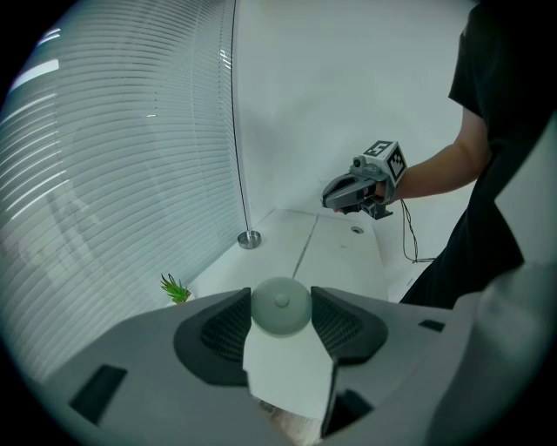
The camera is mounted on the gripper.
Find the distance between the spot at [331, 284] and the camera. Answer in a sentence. The camera is 36.3 cm from the spot at [331, 284].
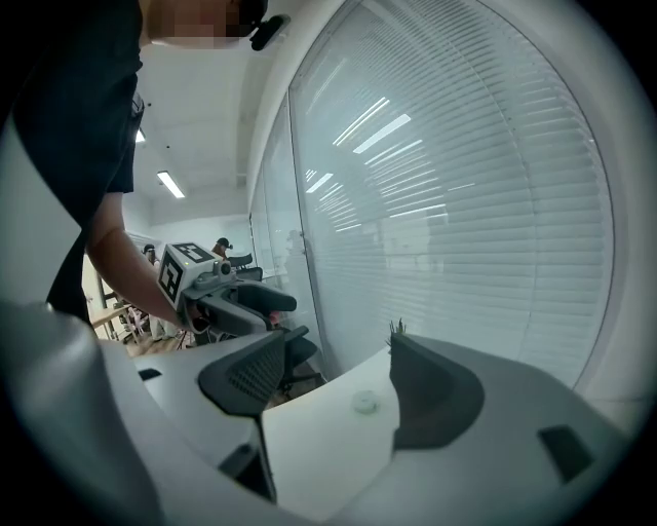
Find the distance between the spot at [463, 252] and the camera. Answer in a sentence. The camera is 27.0 cm from the spot at [463, 252].
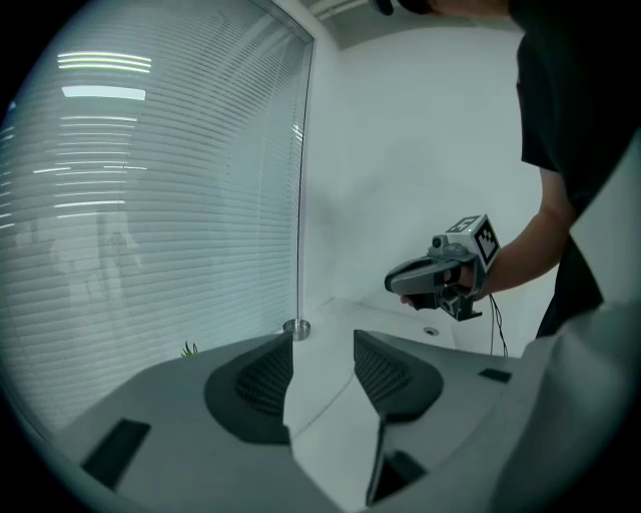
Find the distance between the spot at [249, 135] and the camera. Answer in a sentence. The camera is 37.0 cm from the spot at [249, 135].
